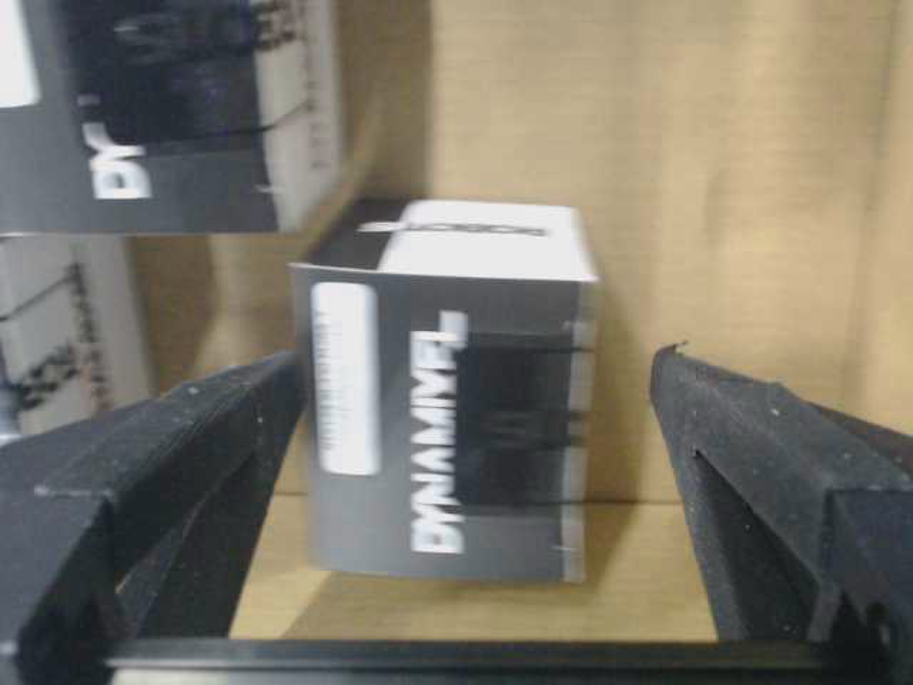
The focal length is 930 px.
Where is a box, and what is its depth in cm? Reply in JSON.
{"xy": [450, 393], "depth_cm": 16.0}
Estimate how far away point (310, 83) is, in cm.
16.5
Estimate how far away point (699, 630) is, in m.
0.224
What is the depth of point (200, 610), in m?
0.120
